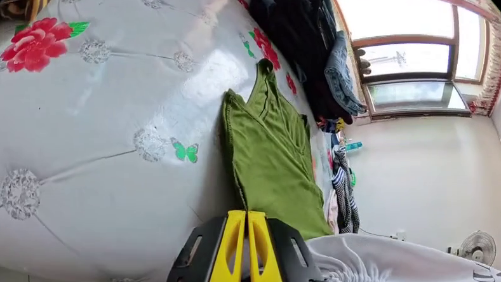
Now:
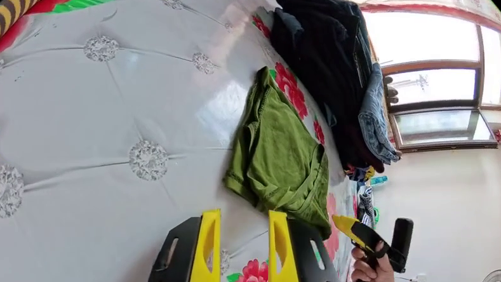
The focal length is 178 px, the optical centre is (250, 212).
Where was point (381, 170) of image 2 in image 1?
[349, 122]
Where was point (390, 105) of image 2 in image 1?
[363, 75]
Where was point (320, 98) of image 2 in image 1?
[291, 58]
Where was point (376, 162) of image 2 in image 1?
[345, 114]
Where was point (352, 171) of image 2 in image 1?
[324, 123]
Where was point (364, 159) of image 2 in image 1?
[333, 111]
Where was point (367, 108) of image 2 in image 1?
[332, 65]
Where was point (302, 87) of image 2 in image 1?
[275, 48]
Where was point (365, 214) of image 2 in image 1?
[340, 167]
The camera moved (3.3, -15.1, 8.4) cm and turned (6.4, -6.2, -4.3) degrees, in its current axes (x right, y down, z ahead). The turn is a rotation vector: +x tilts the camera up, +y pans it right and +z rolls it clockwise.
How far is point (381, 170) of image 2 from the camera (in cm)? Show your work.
In image 1: (349, 122)
Lens distortion: too large to triangulate
Depth by eye ≈ 68.2 cm
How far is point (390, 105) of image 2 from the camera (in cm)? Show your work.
In image 1: (363, 75)
Lens distortion: too large to triangulate
Depth by eye ≈ 169.7 cm
